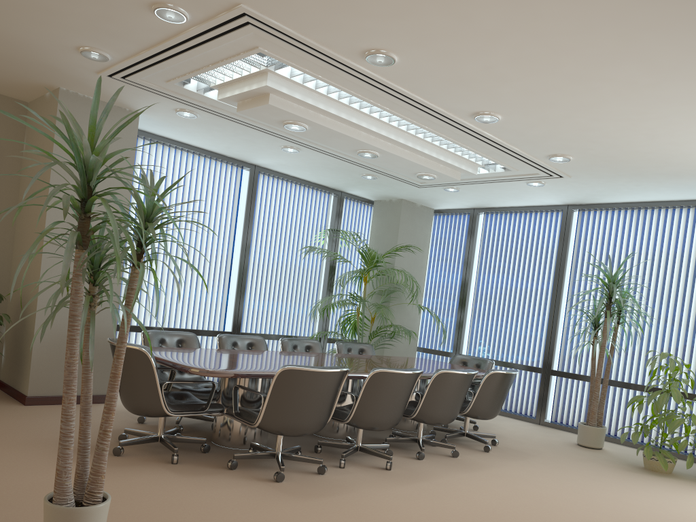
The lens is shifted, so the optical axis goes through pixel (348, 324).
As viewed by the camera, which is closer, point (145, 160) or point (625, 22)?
point (625, 22)

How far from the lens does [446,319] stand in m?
9.67

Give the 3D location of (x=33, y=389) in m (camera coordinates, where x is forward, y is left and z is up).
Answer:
(5.78, 3.03, -0.63)

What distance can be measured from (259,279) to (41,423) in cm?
385

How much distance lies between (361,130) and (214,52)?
5.26 ft

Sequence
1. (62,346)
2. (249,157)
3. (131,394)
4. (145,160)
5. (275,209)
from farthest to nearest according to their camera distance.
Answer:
(275,209), (249,157), (145,160), (62,346), (131,394)

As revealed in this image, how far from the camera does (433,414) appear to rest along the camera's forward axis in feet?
18.0

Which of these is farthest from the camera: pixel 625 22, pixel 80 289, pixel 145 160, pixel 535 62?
pixel 145 160

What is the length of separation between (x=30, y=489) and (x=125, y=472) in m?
0.65

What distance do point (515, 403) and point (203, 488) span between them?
19.1 feet

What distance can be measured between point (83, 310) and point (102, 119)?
724 millimetres

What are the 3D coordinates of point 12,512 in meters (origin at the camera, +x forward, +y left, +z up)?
(3.23, 1.81, -1.01)

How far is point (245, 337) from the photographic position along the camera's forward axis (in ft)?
21.7

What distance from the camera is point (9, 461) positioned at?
13.3 feet

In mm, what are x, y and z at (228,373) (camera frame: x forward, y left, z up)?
(4345, 870, -353)

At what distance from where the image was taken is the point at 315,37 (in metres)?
3.93

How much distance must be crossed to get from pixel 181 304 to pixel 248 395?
3014 mm

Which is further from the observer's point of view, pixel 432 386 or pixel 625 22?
pixel 432 386

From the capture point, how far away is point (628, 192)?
23.2 feet

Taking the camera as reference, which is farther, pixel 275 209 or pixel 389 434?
pixel 275 209

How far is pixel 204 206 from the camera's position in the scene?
7706mm

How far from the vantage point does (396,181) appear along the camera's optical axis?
8022mm

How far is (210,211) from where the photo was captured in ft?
25.6
